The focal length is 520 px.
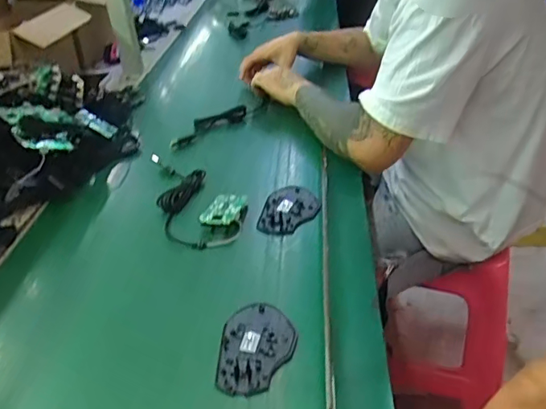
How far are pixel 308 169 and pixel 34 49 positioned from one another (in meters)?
0.651

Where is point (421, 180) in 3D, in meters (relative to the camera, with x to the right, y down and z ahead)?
(0.283, -0.046, 0.975)

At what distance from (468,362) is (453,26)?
2.502 feet

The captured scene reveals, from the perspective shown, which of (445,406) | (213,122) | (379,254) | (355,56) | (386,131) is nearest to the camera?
(386,131)

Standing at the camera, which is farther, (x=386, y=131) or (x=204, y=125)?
(x=204, y=125)

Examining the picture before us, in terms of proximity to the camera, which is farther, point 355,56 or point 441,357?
point 441,357

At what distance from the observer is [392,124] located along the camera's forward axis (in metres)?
0.744

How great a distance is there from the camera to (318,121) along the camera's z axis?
828 millimetres

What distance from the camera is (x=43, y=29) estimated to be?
4.321 ft

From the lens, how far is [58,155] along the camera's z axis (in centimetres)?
82.4

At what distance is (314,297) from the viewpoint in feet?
2.203

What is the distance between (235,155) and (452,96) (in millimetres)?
387

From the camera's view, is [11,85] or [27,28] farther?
[27,28]

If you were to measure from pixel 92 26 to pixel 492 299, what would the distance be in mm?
1247

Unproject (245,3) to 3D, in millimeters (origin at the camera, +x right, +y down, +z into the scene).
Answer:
(-139, -1029, 2661)

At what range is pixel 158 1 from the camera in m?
2.372

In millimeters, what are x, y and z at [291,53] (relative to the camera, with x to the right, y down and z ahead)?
(43, -350, 1200)

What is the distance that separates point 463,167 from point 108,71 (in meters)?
0.964

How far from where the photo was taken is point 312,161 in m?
0.860

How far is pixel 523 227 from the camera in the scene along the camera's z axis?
0.932 m

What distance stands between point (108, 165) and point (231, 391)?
562 millimetres

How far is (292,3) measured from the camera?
2699 mm

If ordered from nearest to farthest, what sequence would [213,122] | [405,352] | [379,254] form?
[379,254] < [213,122] < [405,352]
